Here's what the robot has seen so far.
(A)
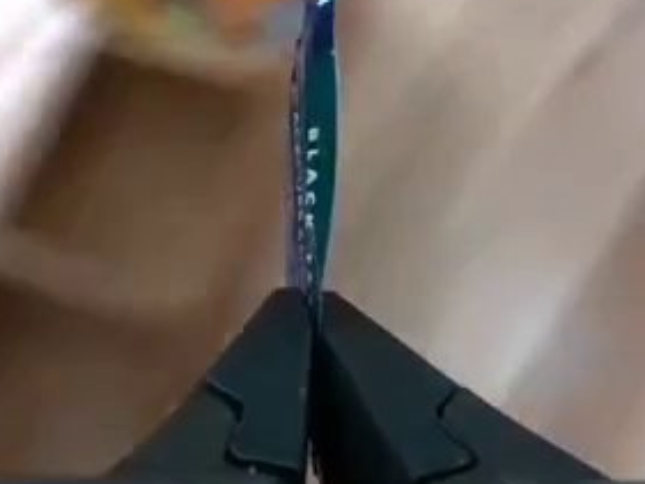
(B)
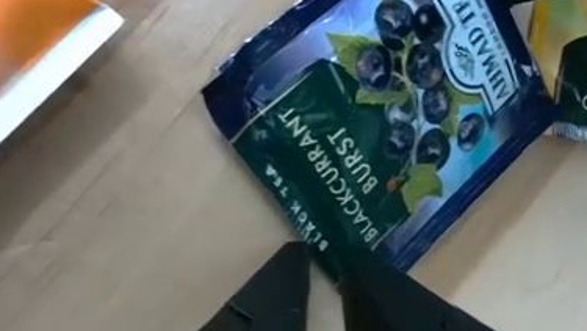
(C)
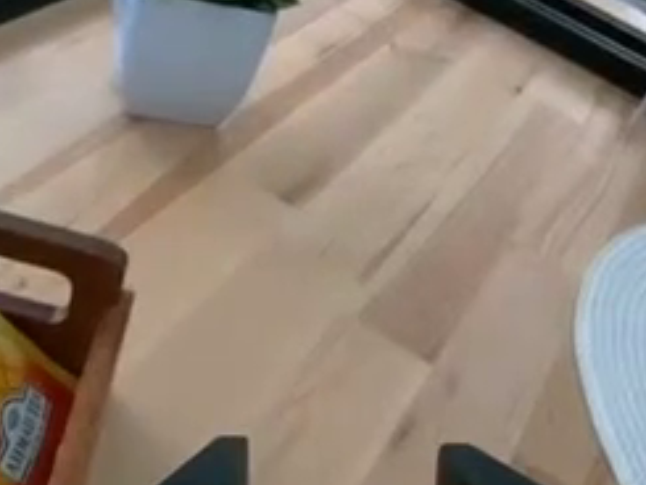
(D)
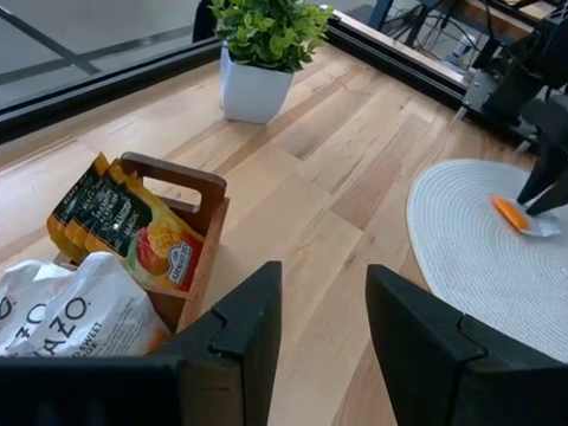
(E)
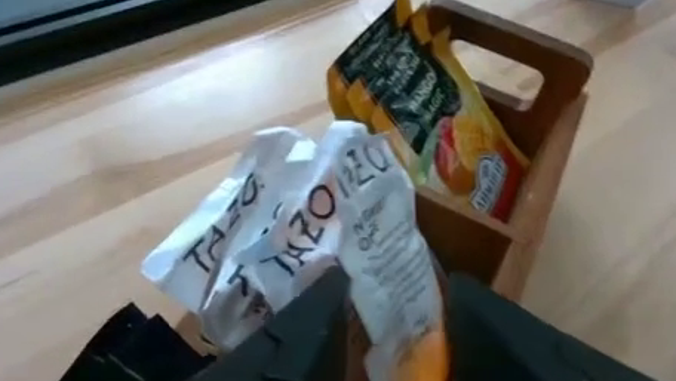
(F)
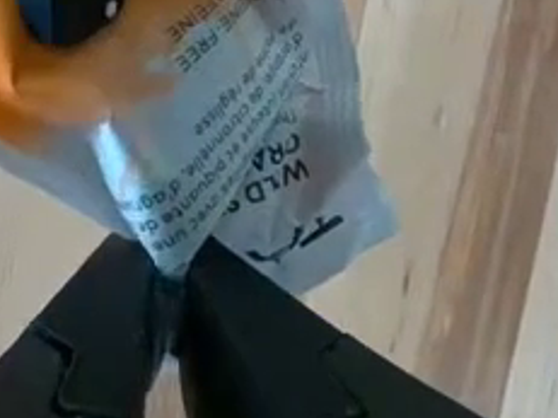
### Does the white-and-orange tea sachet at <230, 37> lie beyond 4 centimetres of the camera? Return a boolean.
True

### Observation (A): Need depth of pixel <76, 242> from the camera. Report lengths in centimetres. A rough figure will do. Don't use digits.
Twenty-five centimetres.

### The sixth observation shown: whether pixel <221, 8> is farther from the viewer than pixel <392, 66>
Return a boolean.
False

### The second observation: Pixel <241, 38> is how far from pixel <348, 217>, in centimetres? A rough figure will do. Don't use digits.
Four centimetres.

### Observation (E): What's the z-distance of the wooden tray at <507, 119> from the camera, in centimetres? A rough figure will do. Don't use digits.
Twenty-one centimetres.

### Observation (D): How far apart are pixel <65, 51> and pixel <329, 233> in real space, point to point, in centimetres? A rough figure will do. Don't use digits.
Two hundred twenty-two centimetres.

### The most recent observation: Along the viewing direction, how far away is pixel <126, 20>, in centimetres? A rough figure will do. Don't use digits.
Nine centimetres.

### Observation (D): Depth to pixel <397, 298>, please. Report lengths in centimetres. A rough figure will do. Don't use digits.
Eight centimetres.

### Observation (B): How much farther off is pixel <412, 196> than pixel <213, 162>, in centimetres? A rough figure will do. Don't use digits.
Two centimetres.

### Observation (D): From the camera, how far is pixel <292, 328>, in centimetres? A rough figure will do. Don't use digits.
Twenty-seven centimetres.

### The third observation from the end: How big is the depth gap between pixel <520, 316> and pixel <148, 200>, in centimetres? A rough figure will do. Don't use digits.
Seven centimetres.

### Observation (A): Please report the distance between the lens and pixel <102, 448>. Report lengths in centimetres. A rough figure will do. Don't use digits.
Twenty-three centimetres.

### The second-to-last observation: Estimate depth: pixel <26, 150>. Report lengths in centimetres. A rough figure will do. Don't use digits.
Twenty-two centimetres.

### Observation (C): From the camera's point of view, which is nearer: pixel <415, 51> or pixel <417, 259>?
Pixel <417, 259>.

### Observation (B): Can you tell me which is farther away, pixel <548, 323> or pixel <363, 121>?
Pixel <548, 323>.

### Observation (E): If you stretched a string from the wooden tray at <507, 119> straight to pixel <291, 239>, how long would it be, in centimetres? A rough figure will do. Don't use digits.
Fourteen centimetres.

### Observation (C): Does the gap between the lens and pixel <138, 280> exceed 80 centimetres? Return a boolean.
False

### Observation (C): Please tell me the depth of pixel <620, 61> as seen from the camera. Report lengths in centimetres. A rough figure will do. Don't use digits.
Sixty-five centimetres.

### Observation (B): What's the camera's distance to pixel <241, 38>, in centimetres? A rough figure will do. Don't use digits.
Nine centimetres.

